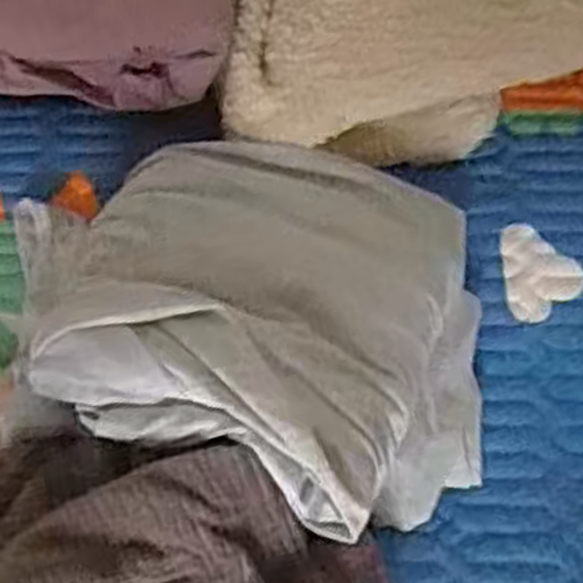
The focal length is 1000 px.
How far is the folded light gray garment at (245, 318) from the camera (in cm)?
59.0
